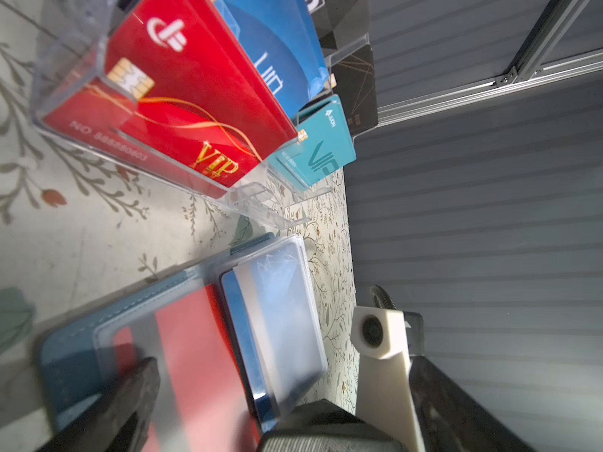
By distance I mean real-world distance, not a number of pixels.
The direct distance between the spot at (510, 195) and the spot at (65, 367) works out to 834 mm.
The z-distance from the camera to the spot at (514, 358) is 625 mm.
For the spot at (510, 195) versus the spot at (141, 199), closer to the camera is the spot at (141, 199).
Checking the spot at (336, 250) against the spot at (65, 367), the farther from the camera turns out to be the spot at (336, 250).
